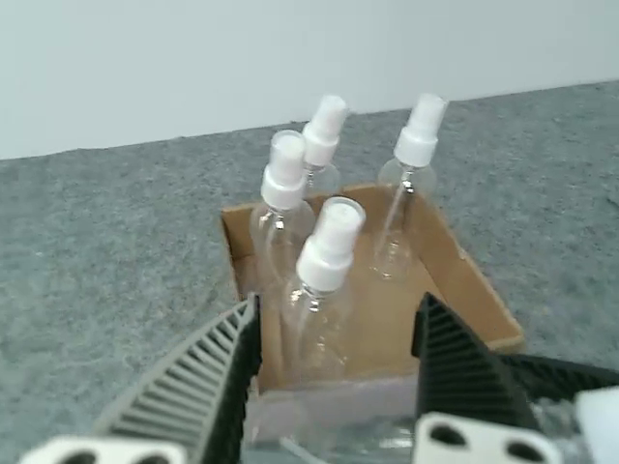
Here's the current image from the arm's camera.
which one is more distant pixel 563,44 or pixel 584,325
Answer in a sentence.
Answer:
As for pixel 563,44 and pixel 584,325, the farther away is pixel 563,44.
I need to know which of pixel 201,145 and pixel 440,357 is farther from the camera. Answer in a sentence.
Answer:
Between pixel 201,145 and pixel 440,357, the object deeper in the scene is pixel 201,145.
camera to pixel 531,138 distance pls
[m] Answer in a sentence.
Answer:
The distance between the lens and pixel 531,138 is 0.420 metres.
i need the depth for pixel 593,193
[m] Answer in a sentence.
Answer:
Pixel 593,193 has a depth from the camera of 0.374 metres.
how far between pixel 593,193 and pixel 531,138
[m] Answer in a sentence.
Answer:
A string stretched from pixel 593,193 to pixel 531,138 would measure 0.079 metres.
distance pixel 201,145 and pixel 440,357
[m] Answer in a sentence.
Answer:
The estimated distance from pixel 440,357 to pixel 201,145 is 0.363 metres.
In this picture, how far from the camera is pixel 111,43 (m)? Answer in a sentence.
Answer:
Along the camera's viewing axis, pixel 111,43 is 0.417 metres out.
